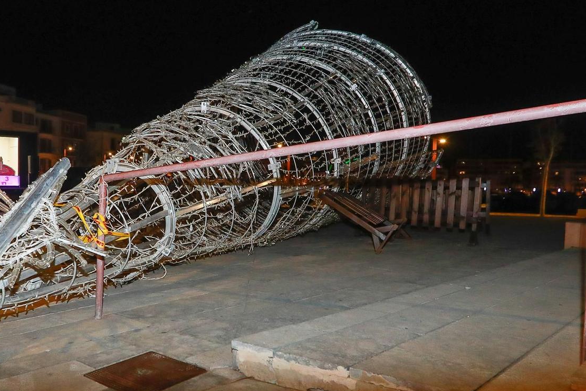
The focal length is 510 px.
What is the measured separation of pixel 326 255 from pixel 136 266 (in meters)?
4.91

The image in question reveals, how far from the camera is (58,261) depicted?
530 centimetres

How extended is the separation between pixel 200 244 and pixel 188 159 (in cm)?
125

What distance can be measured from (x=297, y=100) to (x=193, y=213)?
3.82m

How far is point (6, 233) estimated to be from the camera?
4.11m

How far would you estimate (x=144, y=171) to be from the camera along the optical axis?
518 centimetres

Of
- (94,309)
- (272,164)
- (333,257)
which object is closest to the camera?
(94,309)

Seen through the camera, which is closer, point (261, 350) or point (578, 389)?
point (578, 389)

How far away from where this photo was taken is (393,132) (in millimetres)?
3542

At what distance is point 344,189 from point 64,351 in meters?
7.61

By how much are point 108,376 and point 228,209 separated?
200 inches

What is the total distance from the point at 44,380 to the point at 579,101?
4.03 m

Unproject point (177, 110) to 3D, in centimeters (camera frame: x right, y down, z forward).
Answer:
(-185, -134, 797)

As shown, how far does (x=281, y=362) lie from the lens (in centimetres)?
376

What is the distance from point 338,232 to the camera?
14.7 meters

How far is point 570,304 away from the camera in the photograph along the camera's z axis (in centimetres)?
579

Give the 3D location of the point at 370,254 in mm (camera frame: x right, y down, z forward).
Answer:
(1505, 1197, 10525)

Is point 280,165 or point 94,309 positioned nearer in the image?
point 94,309

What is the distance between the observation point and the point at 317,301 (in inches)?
248

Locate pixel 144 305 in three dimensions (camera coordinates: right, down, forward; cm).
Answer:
(-183, 134, 597)

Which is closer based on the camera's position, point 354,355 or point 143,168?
point 354,355

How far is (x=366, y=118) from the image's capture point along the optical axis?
38.8 feet

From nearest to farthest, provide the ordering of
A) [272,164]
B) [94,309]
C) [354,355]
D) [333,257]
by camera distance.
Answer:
[354,355] → [94,309] → [272,164] → [333,257]
